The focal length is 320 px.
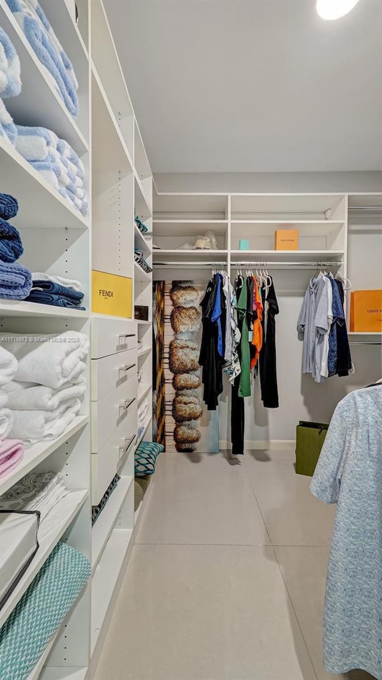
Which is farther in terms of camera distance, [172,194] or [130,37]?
[172,194]

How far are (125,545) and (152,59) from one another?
258 centimetres

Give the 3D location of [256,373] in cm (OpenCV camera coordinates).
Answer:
(59, 30, 291)

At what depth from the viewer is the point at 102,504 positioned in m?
1.44

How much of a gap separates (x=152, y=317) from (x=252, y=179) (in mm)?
1653

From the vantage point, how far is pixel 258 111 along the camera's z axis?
2.15 metres

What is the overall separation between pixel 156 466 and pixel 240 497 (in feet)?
2.72

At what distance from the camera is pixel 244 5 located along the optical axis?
1.44 meters

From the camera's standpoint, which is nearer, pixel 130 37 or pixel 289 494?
pixel 130 37

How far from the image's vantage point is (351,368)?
2.75 m

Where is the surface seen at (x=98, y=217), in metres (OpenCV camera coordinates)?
(-0.48, -0.64, 1.70)

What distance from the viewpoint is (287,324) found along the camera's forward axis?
10.5 ft

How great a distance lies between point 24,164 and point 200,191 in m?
2.65

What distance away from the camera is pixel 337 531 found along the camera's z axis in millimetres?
971

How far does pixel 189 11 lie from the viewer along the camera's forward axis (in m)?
1.47

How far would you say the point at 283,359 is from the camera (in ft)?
10.5

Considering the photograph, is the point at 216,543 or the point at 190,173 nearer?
the point at 216,543

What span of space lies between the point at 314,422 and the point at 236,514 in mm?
1413

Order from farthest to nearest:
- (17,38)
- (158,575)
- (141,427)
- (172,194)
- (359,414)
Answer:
(172,194), (141,427), (158,575), (359,414), (17,38)

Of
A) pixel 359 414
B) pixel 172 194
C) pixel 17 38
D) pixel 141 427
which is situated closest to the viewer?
pixel 17 38

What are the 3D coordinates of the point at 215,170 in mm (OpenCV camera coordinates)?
(224, -1569, 3002)

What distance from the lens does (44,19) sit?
2.68 ft

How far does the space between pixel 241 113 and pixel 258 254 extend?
3.55ft
